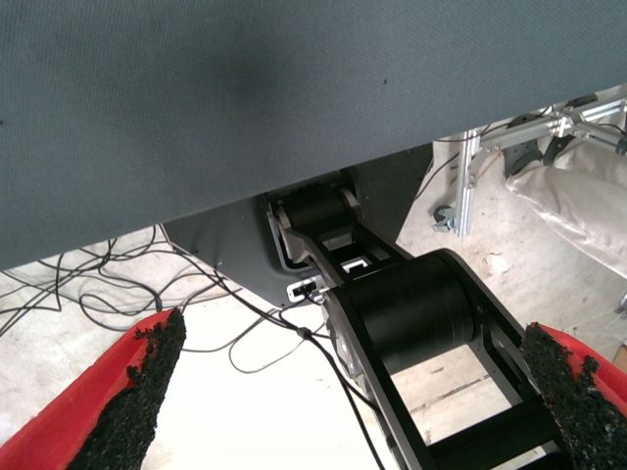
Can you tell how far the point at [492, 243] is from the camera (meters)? 1.61 metres
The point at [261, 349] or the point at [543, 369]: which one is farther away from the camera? the point at [261, 349]
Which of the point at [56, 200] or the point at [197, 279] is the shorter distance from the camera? the point at [56, 200]
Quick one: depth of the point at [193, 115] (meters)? 0.12 metres
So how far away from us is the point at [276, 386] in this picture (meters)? 1.64 metres
